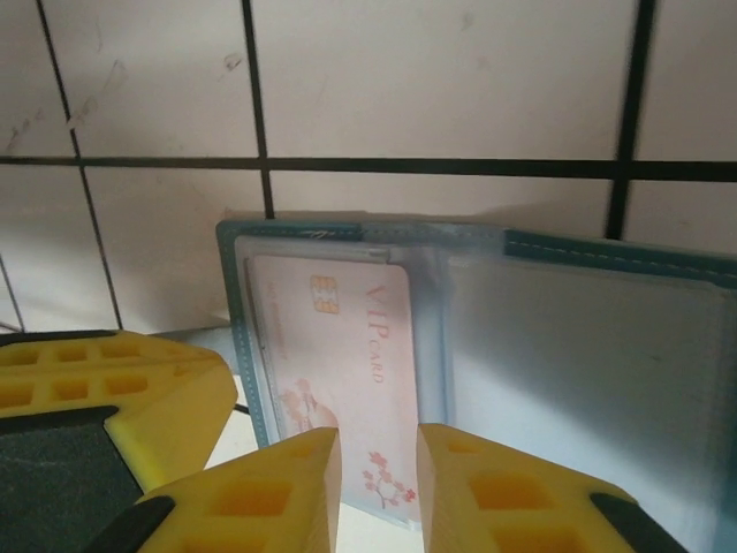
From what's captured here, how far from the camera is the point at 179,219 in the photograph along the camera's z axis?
0.171 meters

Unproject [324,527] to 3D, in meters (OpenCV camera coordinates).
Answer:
(-0.007, 0.038, 0.069)

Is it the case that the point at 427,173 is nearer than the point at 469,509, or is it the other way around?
the point at 469,509

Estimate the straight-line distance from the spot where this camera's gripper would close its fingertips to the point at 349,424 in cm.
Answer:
5.5

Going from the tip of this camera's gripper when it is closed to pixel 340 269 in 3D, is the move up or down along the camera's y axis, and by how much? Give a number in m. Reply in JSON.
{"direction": "up", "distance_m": 0.038}

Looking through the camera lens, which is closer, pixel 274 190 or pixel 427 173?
pixel 427 173

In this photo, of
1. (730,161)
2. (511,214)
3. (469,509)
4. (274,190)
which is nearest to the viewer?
(469,509)

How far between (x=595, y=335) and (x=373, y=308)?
56mm

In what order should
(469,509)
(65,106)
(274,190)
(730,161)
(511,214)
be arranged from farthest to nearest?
(65,106), (274,190), (511,214), (730,161), (469,509)

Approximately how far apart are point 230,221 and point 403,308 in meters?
0.071

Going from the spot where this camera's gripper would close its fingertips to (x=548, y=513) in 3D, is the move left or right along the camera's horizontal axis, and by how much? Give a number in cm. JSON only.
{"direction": "right", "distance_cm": 2.1}

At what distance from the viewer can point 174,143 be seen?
15.9 cm

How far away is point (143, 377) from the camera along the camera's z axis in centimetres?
11.8

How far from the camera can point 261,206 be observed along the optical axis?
0.489ft

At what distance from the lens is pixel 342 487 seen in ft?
0.522

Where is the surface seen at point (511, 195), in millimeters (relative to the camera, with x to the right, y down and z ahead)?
(35, -21, 110)

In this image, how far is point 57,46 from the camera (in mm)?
172

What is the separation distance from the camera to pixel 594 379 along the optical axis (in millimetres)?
107

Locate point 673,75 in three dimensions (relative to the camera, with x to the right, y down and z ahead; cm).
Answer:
(6.0, -4.0, 8.8)

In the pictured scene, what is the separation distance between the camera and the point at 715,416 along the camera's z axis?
0.318 ft

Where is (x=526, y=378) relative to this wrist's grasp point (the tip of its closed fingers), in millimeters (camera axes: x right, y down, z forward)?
(38, -10, 21)

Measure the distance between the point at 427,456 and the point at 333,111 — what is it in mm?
93

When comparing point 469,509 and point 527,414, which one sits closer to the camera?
point 469,509

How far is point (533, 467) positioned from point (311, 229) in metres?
0.092

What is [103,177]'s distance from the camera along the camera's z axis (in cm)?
18.5

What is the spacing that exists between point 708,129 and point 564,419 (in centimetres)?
7.1

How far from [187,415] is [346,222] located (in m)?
0.068
